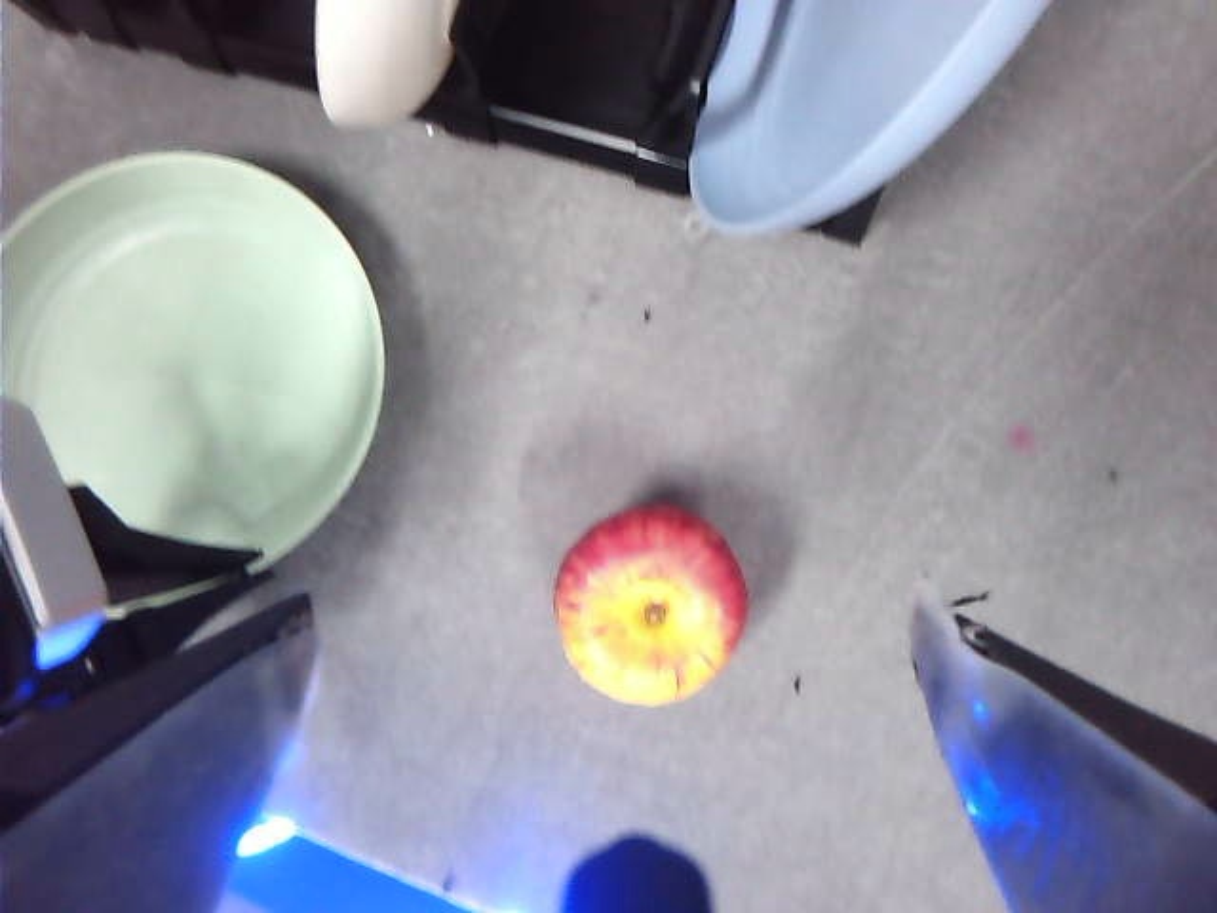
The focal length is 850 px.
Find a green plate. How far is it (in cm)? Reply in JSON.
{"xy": [196, 347], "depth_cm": 38.6}
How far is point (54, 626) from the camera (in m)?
0.248
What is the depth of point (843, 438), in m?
0.352
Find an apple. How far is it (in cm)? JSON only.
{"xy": [653, 590], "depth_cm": 29.6}
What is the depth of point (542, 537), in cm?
36.2
